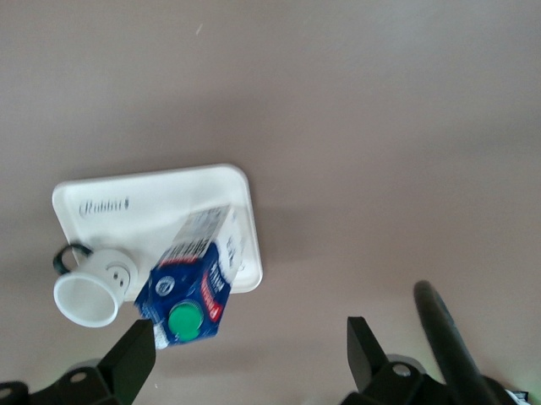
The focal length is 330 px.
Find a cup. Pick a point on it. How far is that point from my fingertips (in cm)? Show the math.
Where the fingertips would meet: pixel (250, 322), depth ≈ 16.4 cm
Cup: pixel (89, 293), depth ≈ 51.1 cm
Forward = object depth - fingertip depth = 51.1 - 16.4 = 34.7 cm
Right of the fingertips ≈ -27.8 cm
Down from the fingertips ≈ 8.1 cm
Total distance = √(forward² + right² + down²) = √(34.7² + (-27.8)² + 8.1²) = 45.2 cm
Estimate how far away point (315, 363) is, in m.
0.630
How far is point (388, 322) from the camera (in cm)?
58.0
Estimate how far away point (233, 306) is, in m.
0.587
